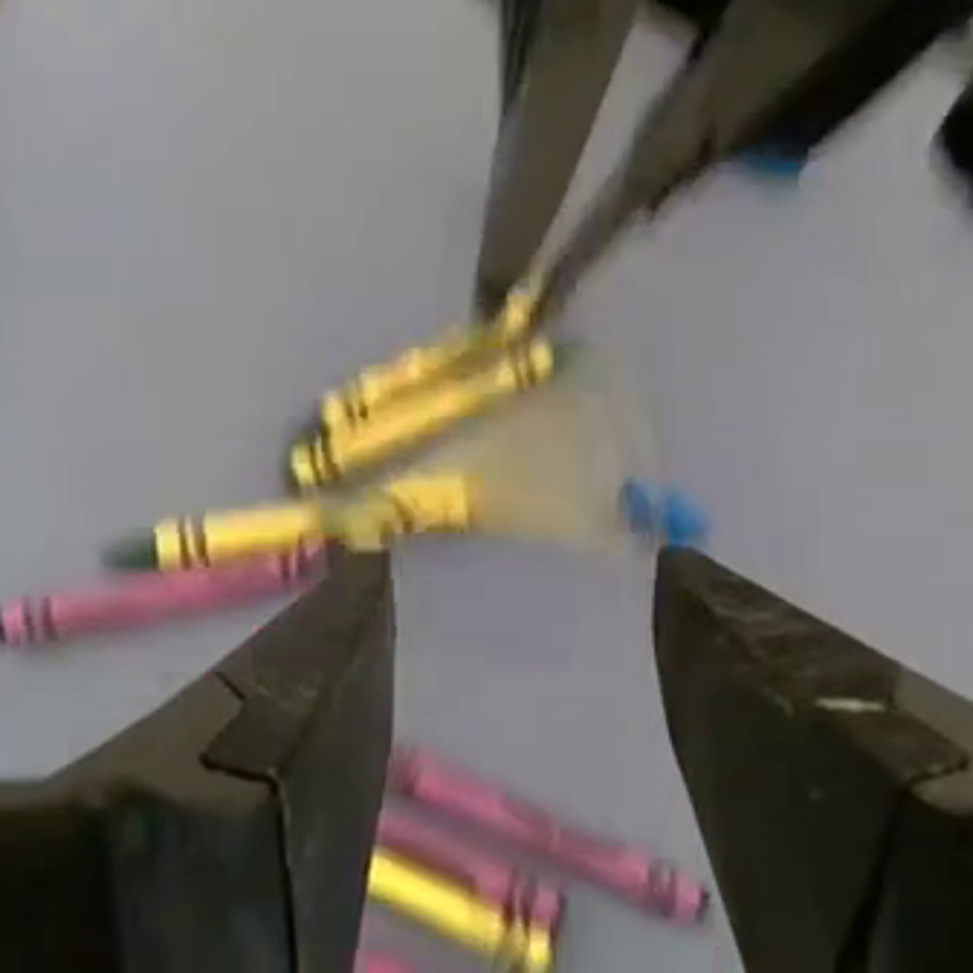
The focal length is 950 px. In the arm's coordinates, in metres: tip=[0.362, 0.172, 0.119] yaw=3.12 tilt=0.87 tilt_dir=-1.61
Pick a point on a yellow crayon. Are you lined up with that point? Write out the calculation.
Yellow crayon: pixel (415, 418)
Spot straight below the gripper: (471, 787)
Error right in the image ≈ -0.014 m
Error up in the image ≈ 0.095 m
Image right, in the arm's axes = (cos(yaw), sin(yaw)) = (cos(3.12), sin(3.12)) = (-1.000, 0.022)
Image up, in the arm's axes = (-sin(yaw), cos(yaw)) = (-0.022, -1.000)
Move = error right × image right + error up × image up = -0.014 × (-1.000, 0.022) + 0.095 × (-0.022, -1.000) = (0.012, -0.095) m
New position = tip + move = (0.362, 0.172) + (0.012, -0.095) = (0.374, 0.077) m
Length of the move = √(0.012² + (-0.095)²) = 0.096 m
Lined up (within 0.02 m)? 0.096 ≥ 0.02, so no
